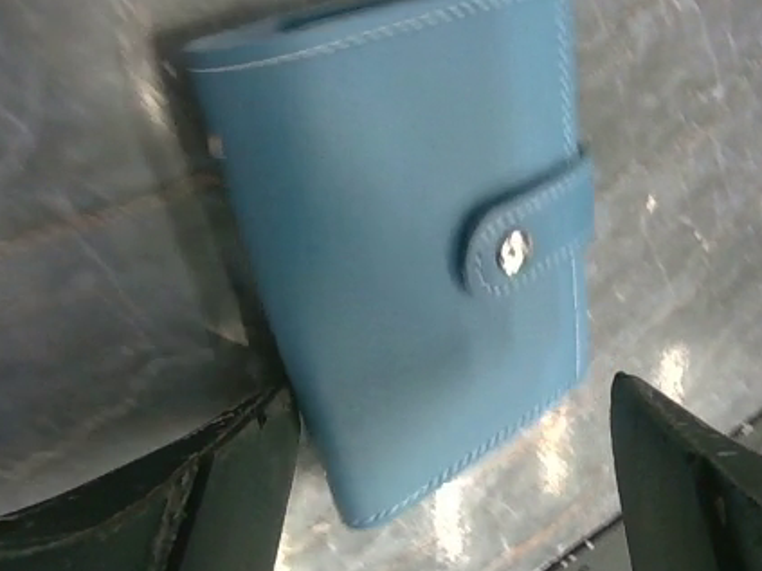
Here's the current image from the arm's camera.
[request] Straight-line distance, gripper fingertips to the blue card holder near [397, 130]?
[reply] 5.7 cm
